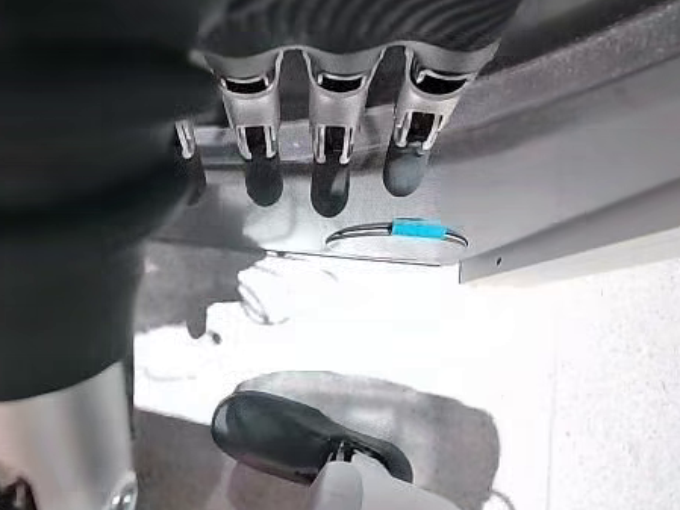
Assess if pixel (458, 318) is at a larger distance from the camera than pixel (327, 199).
yep

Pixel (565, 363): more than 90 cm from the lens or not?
nope

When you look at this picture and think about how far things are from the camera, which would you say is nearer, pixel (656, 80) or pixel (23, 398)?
pixel (23, 398)

